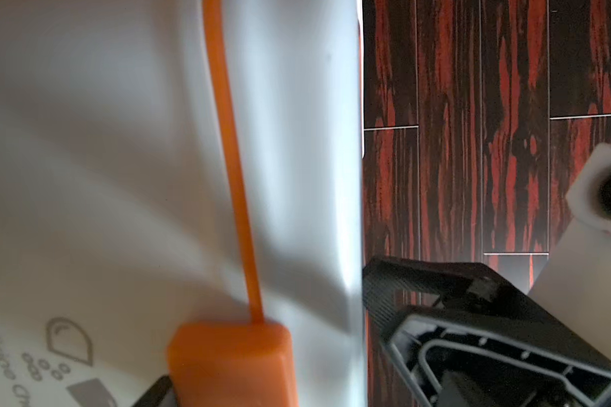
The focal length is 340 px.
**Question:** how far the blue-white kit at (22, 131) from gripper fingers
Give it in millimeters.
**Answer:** 99

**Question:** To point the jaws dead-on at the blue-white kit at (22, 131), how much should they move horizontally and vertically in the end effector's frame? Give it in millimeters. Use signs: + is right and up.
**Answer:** -72, 64

